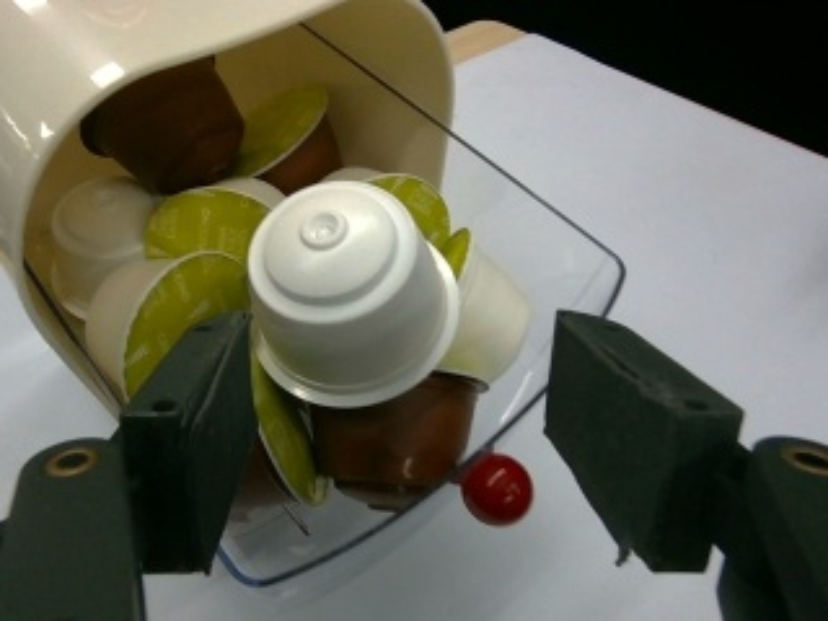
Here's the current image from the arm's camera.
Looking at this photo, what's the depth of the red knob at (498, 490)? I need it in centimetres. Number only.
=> 12.9
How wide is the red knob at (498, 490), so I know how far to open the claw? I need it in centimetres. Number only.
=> 1.7
